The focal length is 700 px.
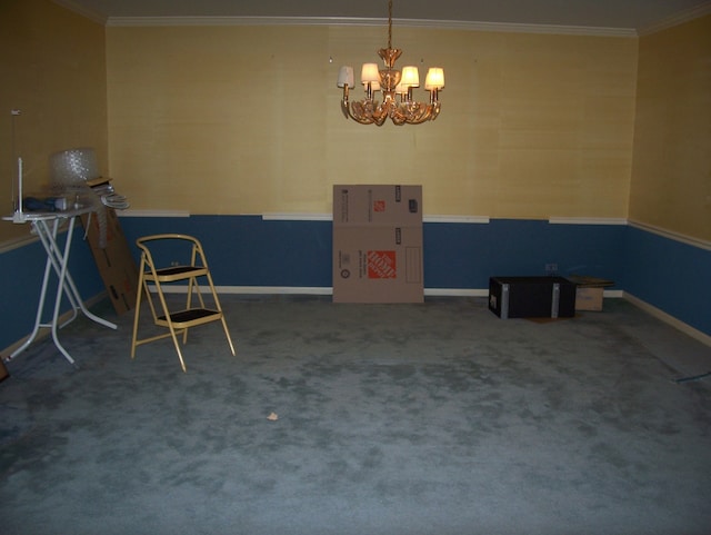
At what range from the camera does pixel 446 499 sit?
10.3 feet

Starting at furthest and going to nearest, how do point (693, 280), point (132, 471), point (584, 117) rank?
point (584, 117) > point (693, 280) > point (132, 471)

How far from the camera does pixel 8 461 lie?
135 inches

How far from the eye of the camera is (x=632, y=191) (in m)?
6.78

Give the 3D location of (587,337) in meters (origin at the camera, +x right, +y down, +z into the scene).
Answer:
(1.85, 0.56, 5.60)

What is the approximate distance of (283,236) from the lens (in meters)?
6.86

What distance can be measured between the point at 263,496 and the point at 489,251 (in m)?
4.28

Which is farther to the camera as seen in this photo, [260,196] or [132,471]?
[260,196]

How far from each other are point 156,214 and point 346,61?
232cm

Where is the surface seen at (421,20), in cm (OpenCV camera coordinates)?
(60, -225, 640)

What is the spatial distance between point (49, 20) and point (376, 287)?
3.52 m

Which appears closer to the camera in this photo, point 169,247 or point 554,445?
point 554,445

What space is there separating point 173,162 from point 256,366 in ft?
9.02

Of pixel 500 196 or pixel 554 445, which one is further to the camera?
pixel 500 196

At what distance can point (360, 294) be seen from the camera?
6633 millimetres

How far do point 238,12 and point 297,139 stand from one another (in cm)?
123

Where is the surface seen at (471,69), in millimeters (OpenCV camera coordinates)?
(1092, -1860, 6609)

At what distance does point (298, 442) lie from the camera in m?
3.69

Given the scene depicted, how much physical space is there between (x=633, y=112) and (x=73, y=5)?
5.12 metres

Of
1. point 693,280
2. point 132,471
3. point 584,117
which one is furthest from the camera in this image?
point 584,117

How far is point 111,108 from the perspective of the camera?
666 cm

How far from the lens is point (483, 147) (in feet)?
22.0

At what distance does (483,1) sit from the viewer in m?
5.50
